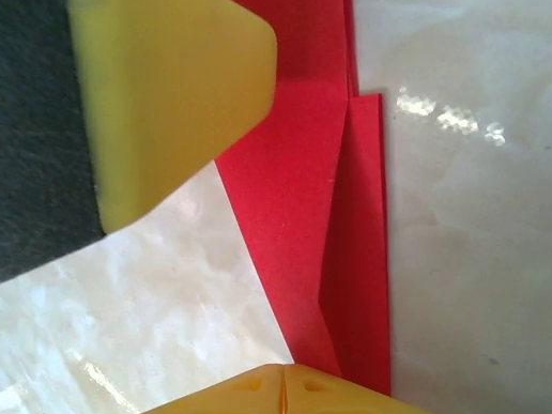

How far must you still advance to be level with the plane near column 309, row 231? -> Roughly 12 mm.
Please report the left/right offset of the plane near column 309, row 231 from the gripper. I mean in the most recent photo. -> Right: 5 mm.
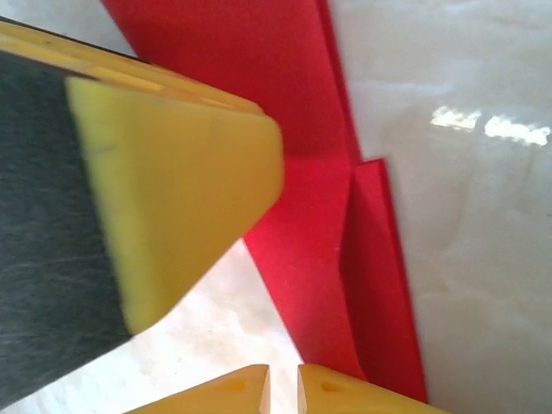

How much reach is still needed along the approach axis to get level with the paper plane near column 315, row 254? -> Roughly 12 mm.
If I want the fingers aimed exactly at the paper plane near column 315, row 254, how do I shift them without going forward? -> Right: 6 mm / up: 26 mm.
